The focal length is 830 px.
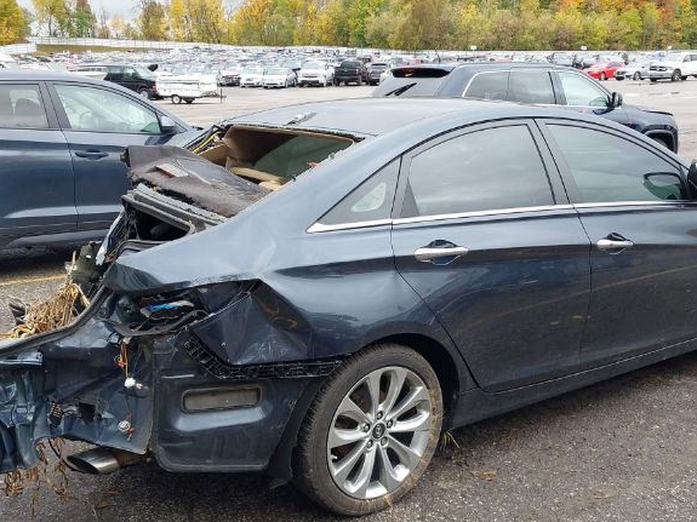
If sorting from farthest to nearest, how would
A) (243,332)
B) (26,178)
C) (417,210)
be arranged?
(26,178)
(417,210)
(243,332)

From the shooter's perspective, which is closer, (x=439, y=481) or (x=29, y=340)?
(x=29, y=340)

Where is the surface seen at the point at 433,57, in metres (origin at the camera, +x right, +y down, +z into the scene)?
(6.57, -15.70, 65.02)

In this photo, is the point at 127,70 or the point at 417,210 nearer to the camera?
the point at 417,210

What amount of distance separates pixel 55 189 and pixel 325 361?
487 centimetres

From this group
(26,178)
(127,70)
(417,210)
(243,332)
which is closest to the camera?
(243,332)

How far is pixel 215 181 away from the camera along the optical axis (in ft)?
12.5

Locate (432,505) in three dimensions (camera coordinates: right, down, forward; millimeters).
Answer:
(357, 1045, 3485)

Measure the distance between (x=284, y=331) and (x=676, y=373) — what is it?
2972mm

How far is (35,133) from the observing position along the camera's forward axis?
721 centimetres

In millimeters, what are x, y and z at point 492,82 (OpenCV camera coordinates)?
(1792, -2206, 10410)

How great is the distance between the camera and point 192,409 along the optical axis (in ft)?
9.86

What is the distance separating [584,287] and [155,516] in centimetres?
219

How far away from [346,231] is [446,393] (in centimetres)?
89

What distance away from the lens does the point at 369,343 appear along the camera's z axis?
3207 millimetres

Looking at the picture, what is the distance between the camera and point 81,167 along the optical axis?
7319 millimetres

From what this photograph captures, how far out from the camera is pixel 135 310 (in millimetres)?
3073

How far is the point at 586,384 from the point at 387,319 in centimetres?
142

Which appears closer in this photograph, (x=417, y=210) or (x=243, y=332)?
(x=243, y=332)

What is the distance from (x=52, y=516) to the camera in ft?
11.3

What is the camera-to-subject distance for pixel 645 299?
421 centimetres

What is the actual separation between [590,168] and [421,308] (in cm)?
140

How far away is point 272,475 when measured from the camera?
10.6ft
